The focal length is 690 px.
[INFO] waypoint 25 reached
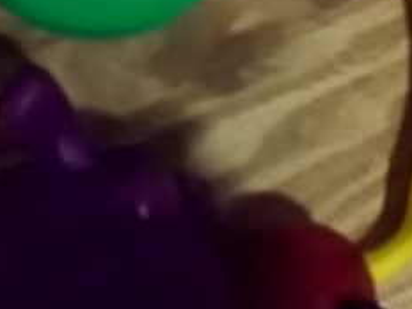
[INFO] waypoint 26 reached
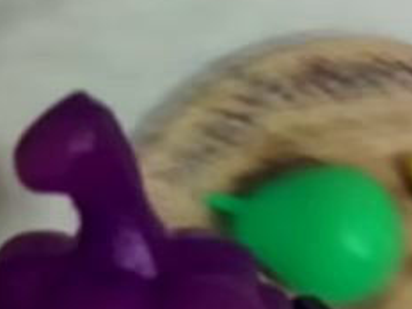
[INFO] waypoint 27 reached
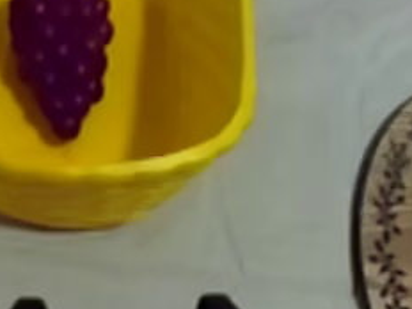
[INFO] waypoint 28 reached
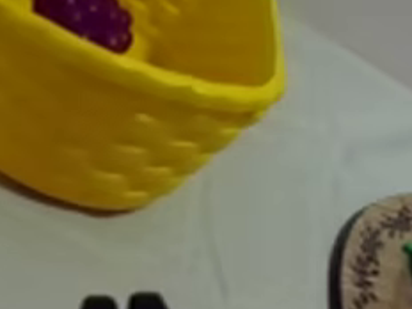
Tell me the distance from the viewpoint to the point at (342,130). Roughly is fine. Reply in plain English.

I'd estimate 59 cm.

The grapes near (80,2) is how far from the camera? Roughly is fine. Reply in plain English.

44 cm.

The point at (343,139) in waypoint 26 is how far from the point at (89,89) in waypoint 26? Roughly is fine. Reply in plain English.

I'd say 14 cm.

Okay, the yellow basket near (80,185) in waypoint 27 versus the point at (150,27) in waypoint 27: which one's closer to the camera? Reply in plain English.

The yellow basket near (80,185) in waypoint 27 is closer to the camera.

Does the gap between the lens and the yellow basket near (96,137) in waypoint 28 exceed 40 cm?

No

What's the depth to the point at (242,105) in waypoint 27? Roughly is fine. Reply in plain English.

The depth is 35 cm.

